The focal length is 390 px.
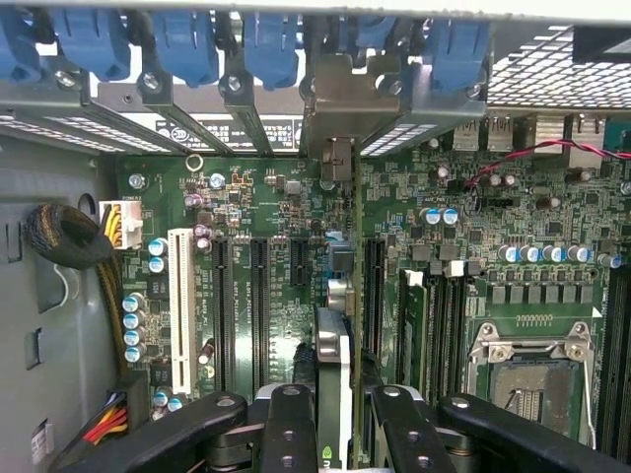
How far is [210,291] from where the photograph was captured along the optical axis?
211 mm

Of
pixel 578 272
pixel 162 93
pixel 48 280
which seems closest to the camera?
pixel 162 93

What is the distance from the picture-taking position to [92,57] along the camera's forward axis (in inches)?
3.29

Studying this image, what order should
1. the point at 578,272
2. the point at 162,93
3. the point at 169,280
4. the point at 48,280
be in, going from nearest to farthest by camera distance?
1. the point at 162,93
2. the point at 48,280
3. the point at 169,280
4. the point at 578,272

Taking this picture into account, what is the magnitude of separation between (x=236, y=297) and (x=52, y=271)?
8.6cm

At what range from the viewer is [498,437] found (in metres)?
0.086

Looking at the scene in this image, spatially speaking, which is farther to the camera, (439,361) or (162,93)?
(439,361)

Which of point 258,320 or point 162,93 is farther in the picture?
point 258,320

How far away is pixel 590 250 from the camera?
0.707 ft

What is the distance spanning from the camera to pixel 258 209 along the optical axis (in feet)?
0.684

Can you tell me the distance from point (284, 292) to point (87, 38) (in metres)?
0.153

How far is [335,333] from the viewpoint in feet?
0.467

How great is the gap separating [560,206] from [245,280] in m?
0.180

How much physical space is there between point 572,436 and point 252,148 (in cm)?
25.0

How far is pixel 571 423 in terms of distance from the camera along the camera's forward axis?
230mm

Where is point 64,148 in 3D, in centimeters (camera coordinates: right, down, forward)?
(-10.7, -4.0, 16.4)

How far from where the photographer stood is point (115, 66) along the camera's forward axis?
0.087 meters

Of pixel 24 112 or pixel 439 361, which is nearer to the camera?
pixel 24 112

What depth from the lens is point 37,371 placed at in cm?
15.3

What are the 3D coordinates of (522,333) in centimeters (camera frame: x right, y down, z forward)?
(12.0, 5.4, 22.3)

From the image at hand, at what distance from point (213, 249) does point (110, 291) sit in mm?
58

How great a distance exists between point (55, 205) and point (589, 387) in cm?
29.3

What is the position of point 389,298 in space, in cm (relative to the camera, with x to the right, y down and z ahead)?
(4.2, 3.2, 21.6)
